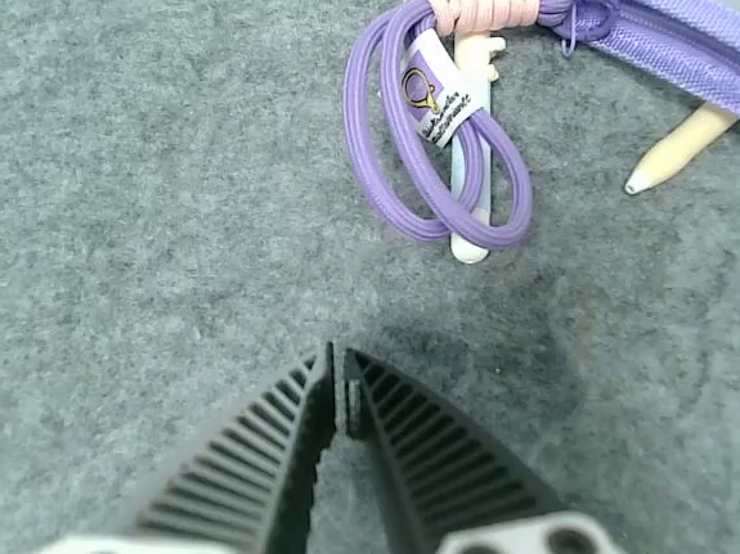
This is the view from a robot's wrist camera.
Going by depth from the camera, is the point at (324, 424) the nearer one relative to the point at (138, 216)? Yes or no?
yes
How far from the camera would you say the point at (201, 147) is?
~0.187 metres
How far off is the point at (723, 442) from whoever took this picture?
~0.155 metres
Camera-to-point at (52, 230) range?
~0.177 metres
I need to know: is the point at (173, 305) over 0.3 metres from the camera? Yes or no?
no
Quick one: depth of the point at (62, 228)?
~0.177 metres
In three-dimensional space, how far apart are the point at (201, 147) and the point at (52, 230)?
~0.051 metres
